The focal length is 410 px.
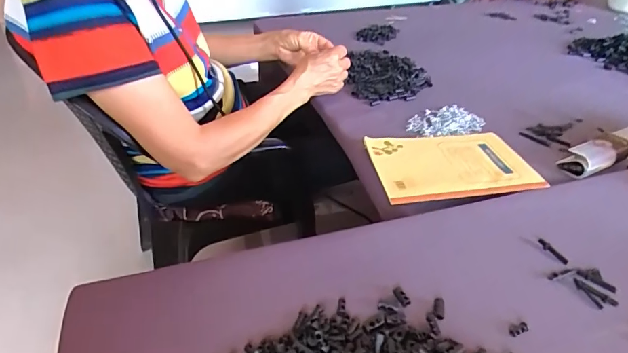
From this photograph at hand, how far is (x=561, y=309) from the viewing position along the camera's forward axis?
38.6 centimetres

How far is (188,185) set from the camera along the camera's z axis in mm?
743

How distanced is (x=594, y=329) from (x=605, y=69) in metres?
0.816

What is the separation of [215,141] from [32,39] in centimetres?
25.6

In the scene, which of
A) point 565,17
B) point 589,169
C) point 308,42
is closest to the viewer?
point 589,169

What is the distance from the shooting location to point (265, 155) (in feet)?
2.253

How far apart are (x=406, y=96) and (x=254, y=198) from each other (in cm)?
34.8

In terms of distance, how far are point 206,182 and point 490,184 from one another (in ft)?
1.487

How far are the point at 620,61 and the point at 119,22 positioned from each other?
1055 mm

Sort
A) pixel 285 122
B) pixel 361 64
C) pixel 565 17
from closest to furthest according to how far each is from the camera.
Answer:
pixel 285 122
pixel 361 64
pixel 565 17

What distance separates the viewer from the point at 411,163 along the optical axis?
0.583 m

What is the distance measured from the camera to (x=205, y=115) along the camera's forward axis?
720 mm

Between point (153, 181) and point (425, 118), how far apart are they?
0.497 metres

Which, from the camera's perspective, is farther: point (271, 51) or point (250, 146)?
point (271, 51)

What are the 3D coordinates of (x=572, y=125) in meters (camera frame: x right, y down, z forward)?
(0.439, -0.086, 0.706)

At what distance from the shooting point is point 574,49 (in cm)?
102.9

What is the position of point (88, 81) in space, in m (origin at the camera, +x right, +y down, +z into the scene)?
(-0.281, -0.119, 0.517)

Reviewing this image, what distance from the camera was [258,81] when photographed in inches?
38.70

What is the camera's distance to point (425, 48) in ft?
3.621

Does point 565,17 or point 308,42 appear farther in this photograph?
point 565,17

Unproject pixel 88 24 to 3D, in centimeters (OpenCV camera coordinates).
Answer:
(-28.1, -18.9, 51.7)

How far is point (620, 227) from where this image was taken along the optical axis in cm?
48.0

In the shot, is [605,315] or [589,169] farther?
[589,169]
